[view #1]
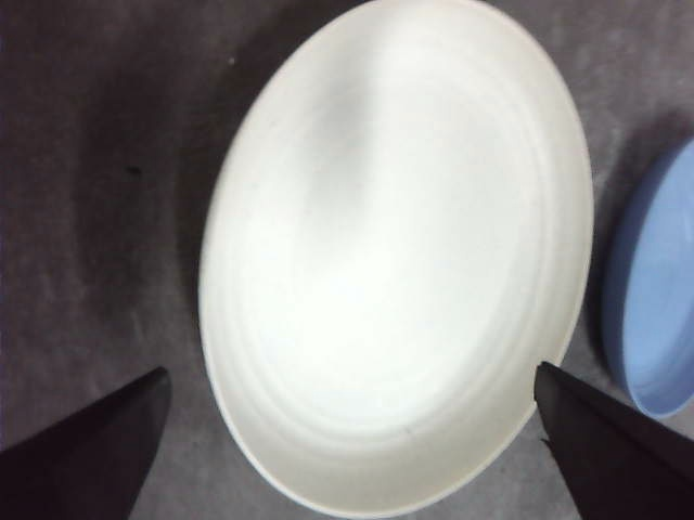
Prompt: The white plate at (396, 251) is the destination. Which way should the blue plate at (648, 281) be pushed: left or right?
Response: Left.

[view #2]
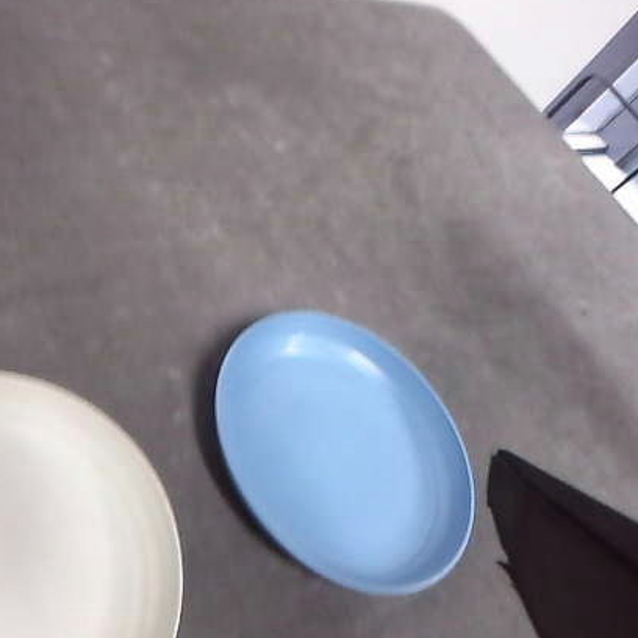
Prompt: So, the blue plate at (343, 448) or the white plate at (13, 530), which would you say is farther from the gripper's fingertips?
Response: The blue plate.

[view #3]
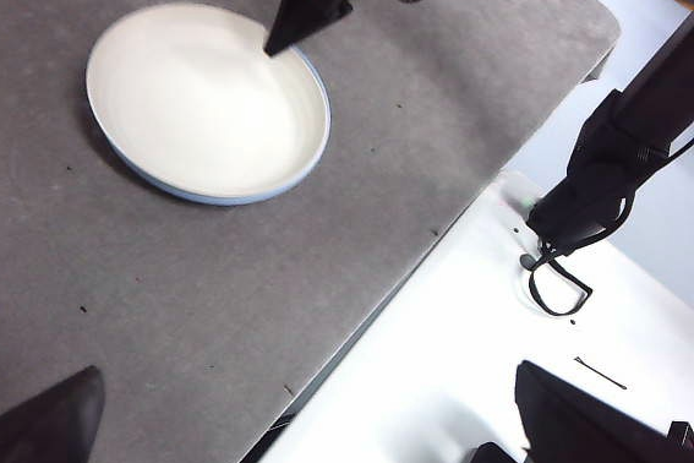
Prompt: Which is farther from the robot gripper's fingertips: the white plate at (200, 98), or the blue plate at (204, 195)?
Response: The white plate.

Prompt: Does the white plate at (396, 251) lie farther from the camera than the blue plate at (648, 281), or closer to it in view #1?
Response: Closer.

